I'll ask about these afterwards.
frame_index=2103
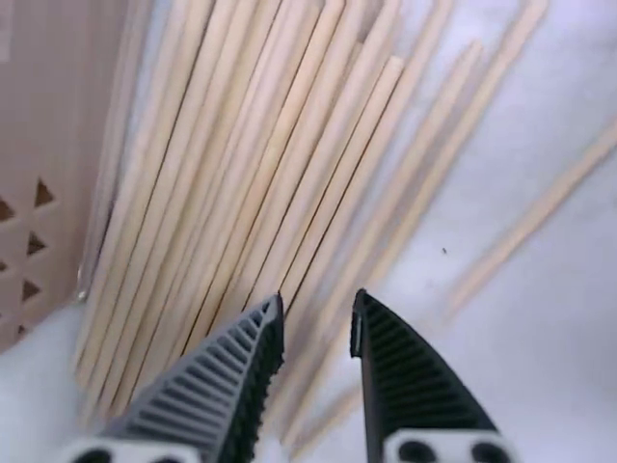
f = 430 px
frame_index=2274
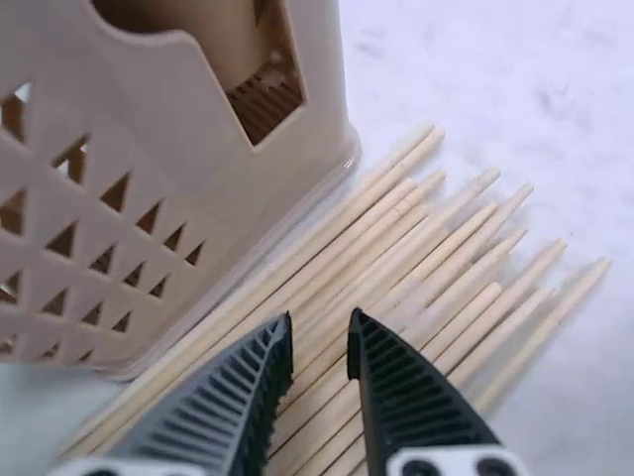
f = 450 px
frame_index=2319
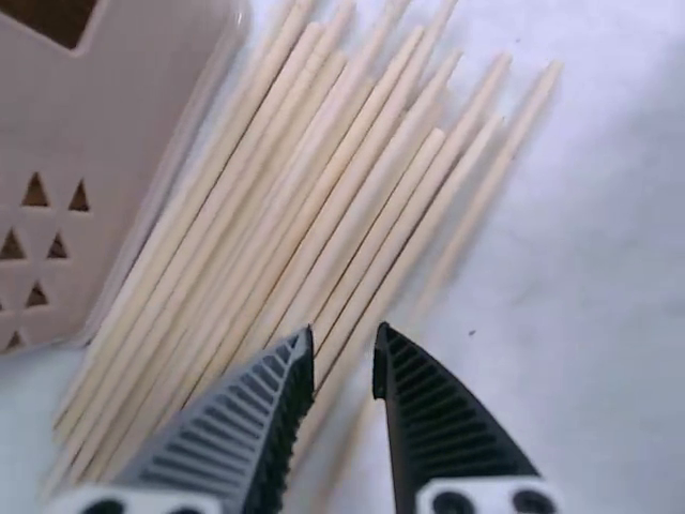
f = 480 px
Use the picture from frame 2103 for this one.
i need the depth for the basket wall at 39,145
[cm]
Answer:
11.2
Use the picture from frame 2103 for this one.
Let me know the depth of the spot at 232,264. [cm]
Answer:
16.5
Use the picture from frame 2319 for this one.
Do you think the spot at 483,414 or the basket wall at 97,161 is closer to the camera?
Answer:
spot at 483,414
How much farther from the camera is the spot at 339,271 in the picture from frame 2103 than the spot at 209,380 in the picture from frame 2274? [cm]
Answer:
6.6
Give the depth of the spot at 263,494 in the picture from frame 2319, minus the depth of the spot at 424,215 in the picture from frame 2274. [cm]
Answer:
-10.2
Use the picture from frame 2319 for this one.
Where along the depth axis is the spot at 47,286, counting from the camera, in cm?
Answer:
14.6
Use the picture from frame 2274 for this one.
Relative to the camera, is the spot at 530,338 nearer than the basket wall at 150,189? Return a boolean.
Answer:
false
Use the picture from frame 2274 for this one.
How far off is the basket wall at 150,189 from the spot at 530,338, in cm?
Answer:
13.8
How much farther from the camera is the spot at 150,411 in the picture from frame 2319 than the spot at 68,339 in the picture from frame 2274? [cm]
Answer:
4.6
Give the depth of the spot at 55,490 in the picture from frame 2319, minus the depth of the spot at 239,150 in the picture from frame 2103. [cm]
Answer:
3.7
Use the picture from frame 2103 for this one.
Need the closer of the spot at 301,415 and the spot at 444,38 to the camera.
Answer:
spot at 444,38
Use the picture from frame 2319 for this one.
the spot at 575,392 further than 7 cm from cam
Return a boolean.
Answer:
true
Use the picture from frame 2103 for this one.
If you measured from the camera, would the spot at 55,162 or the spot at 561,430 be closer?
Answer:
spot at 55,162
